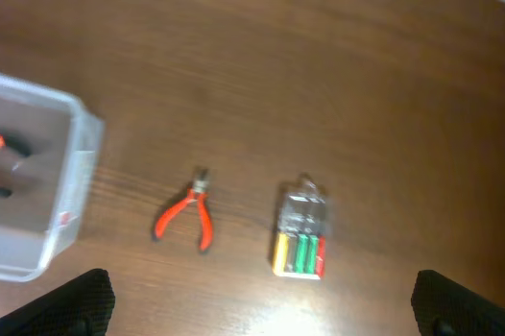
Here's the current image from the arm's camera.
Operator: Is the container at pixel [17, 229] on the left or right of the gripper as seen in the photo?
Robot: Left.
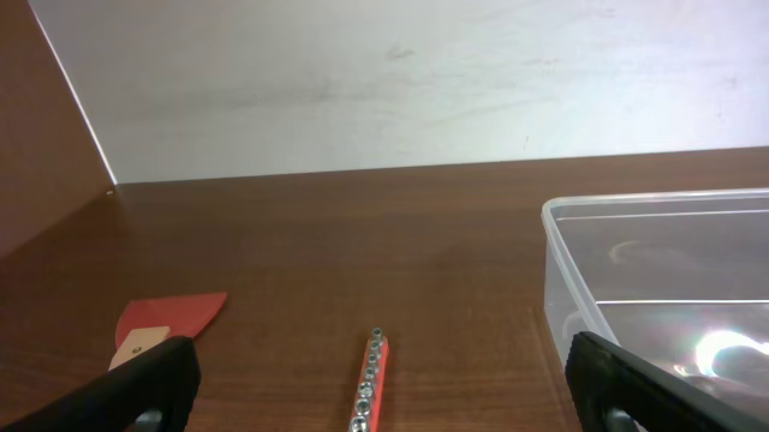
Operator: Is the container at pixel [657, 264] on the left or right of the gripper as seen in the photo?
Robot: Right.
